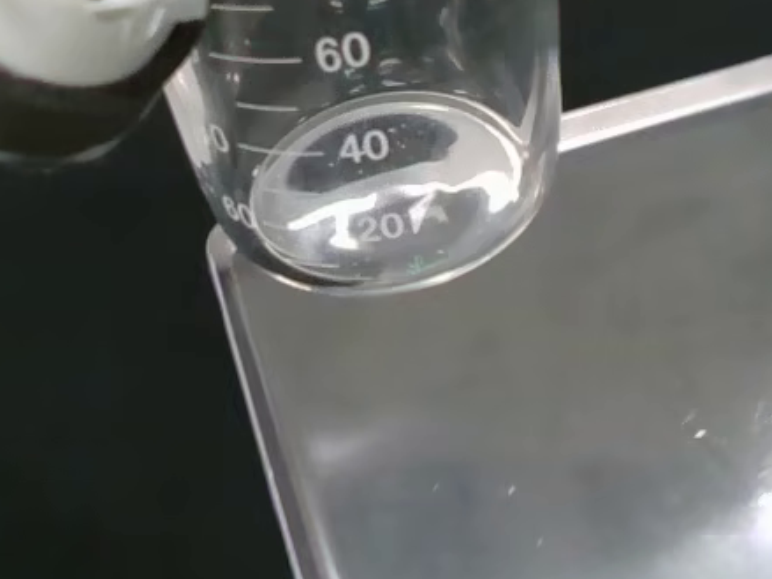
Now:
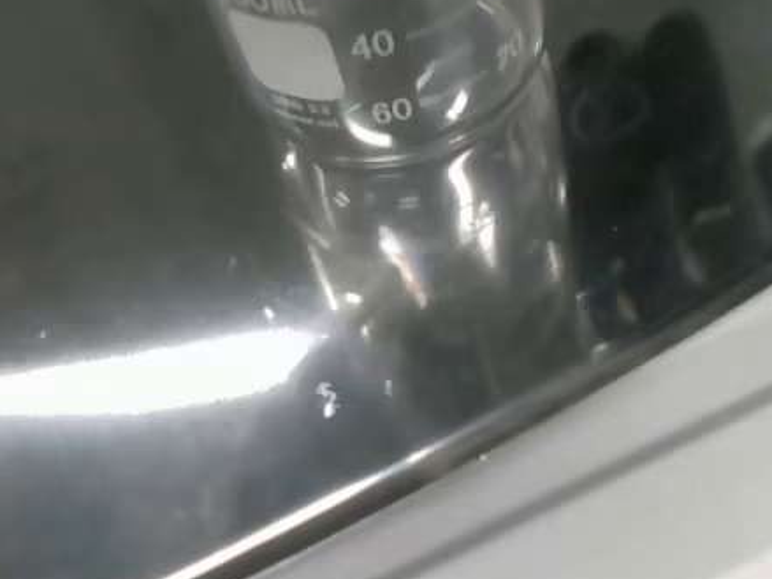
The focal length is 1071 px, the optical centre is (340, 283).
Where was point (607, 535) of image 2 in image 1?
out of view
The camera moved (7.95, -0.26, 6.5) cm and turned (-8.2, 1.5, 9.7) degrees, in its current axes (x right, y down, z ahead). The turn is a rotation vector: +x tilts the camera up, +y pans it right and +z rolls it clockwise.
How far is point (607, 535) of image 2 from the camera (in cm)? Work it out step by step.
Match in image 1: out of view, so can't triangulate
Depth by eye: about 14.4 cm
